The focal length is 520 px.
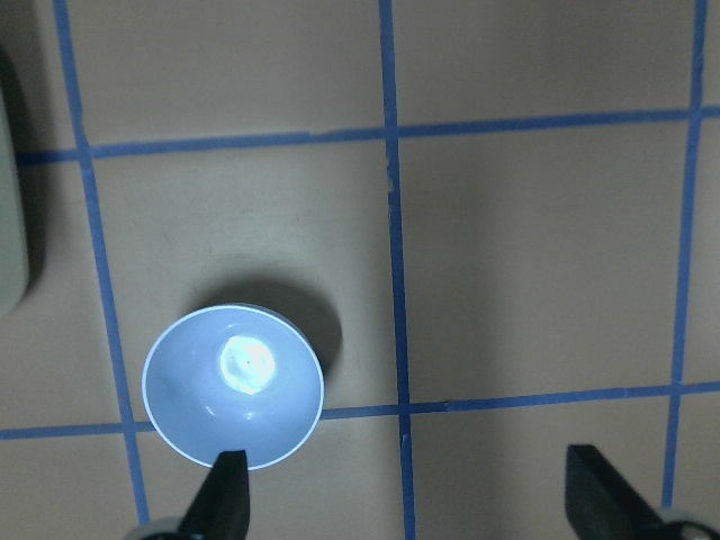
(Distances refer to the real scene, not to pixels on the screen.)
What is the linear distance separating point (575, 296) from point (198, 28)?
34.6 cm

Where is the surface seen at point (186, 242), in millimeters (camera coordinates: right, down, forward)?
(-136, -20, 397)

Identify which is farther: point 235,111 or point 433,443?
point 433,443

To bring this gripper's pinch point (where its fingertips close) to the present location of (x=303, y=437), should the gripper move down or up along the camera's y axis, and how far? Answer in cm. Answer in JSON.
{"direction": "down", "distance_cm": 6.4}

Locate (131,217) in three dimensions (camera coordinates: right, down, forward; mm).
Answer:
(-176, -39, 391)

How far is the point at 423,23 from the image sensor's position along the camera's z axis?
364 mm

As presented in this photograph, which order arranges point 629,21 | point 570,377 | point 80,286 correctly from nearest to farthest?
point 629,21 < point 80,286 < point 570,377

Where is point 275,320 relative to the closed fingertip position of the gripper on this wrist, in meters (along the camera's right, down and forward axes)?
(-0.080, -0.020, 0.236)

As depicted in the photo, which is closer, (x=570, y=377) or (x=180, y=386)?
(x=180, y=386)

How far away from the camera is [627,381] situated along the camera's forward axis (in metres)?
0.436

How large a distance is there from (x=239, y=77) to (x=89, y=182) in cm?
13.6

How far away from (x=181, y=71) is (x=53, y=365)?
0.833 feet

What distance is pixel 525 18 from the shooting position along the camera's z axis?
0.365 m

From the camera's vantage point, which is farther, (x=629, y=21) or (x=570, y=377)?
(x=570, y=377)

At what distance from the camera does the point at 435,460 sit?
0.449 meters

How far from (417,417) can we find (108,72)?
0.355 m

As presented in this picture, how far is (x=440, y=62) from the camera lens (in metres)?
0.371

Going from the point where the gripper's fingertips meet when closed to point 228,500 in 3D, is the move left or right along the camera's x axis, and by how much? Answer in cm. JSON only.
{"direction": "left", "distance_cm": 4.4}

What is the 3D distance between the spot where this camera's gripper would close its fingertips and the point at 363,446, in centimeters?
29.9

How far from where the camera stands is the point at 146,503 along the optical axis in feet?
1.482

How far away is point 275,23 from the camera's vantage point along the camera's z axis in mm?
362

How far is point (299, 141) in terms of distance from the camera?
38.1 cm

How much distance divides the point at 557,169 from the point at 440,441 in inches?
9.55

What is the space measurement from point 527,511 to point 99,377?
15.14 inches

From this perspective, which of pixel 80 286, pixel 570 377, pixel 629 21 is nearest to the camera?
pixel 629 21

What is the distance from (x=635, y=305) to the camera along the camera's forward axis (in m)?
0.419

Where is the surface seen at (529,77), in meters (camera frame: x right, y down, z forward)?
(0.118, -0.138, 0.375)
